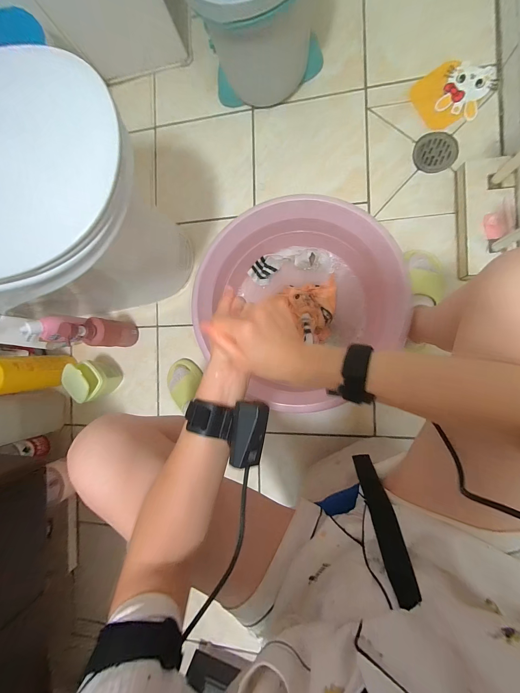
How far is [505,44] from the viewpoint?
670 mm

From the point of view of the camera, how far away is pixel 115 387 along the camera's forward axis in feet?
2.86

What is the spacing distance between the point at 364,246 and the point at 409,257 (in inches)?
6.17

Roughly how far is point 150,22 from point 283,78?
415 millimetres

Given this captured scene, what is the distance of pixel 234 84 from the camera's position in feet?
2.46

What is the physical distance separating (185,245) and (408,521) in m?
0.77

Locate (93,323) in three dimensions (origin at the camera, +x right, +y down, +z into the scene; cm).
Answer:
(-42.4, -5.7, 70.0)

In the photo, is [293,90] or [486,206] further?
[293,90]

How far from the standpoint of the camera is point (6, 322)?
704 millimetres

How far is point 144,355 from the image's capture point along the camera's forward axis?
2.825ft

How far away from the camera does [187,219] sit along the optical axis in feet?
2.71

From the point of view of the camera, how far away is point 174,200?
33.43 inches

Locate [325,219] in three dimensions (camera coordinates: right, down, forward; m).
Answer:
(0.145, -0.281, 0.613)

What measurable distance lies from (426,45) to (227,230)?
723mm

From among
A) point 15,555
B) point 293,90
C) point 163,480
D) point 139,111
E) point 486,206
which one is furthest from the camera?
point 139,111

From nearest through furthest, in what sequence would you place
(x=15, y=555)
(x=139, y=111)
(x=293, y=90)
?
(x=15, y=555) → (x=293, y=90) → (x=139, y=111)

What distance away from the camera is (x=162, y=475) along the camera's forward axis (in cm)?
29.7

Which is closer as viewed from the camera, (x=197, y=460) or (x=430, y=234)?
(x=197, y=460)

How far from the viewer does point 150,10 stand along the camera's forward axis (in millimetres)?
758

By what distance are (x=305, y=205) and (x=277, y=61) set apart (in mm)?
449

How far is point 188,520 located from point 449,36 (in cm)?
117.9

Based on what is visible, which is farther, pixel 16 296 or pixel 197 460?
pixel 16 296

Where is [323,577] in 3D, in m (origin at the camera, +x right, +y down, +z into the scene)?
(0.081, 0.295, 0.352)
